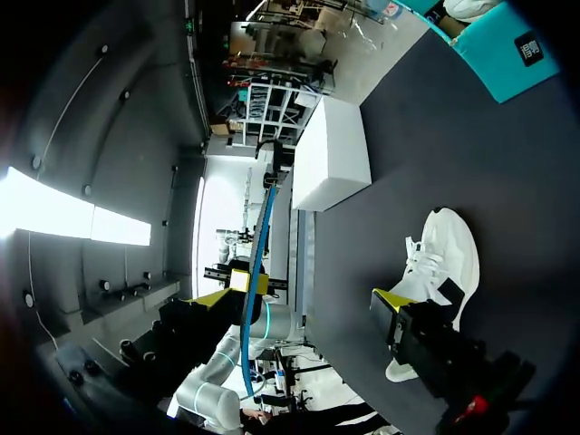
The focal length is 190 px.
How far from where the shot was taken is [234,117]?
132.18 inches

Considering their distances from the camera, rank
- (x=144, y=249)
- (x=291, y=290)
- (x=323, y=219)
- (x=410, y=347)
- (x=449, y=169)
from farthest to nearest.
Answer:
(x=144, y=249) → (x=291, y=290) → (x=323, y=219) → (x=449, y=169) → (x=410, y=347)

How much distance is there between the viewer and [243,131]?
13.249ft

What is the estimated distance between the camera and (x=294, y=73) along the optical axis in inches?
98.18

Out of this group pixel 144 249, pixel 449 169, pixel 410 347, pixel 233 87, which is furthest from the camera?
pixel 144 249

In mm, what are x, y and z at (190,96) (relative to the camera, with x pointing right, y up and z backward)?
(-2353, 2643, -2797)

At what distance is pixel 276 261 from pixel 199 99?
12.526 feet

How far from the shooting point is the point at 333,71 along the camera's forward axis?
2.595 metres

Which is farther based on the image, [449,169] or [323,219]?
[323,219]

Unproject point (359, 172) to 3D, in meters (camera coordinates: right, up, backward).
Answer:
(0.155, 0.140, -0.502)

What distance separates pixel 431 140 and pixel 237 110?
3.878m

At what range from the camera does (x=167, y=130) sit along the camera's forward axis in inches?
119.30

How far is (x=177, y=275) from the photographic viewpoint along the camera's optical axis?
386.7cm

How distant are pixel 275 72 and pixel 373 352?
357.1 centimetres

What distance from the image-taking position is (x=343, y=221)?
26.64 inches

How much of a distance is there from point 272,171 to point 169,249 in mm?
3202

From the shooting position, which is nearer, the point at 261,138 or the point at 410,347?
the point at 410,347

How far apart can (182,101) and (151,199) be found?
84.07 inches

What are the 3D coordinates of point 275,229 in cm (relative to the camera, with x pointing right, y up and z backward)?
(-32.6, -7.9, -223.7)

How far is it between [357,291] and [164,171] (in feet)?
15.189

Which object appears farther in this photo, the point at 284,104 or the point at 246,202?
the point at 246,202

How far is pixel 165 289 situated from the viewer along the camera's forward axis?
311.2cm

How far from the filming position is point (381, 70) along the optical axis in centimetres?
143.0
